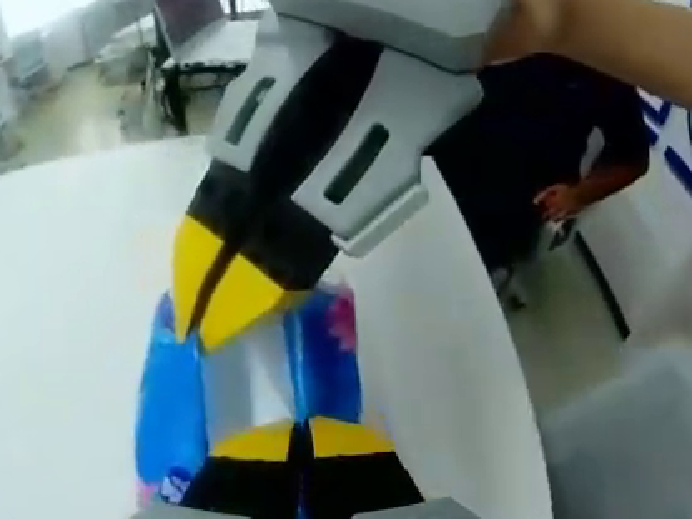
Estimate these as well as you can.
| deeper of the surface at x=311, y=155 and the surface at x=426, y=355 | the surface at x=426, y=355 |
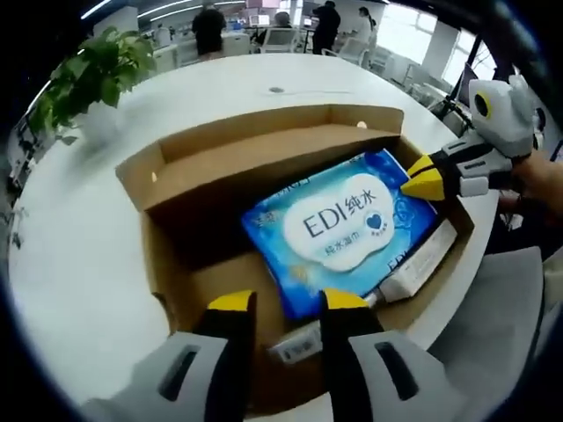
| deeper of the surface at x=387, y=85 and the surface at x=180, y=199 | the surface at x=387, y=85 |
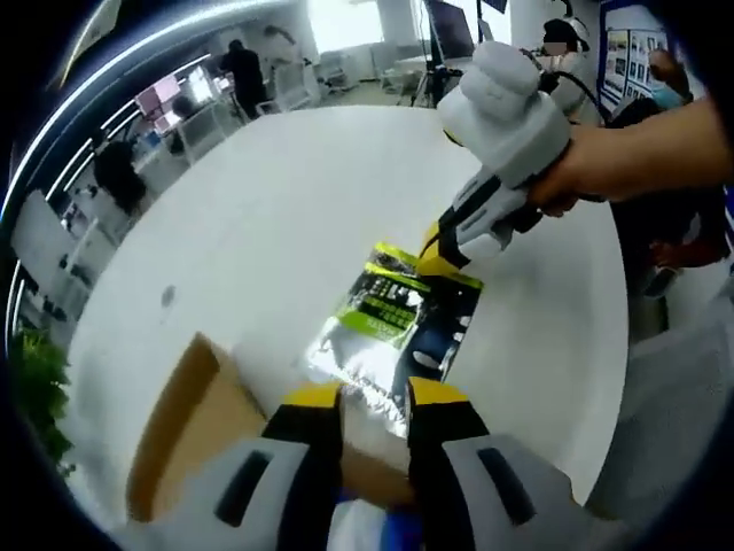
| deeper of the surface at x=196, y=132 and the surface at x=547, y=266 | the surface at x=196, y=132 |
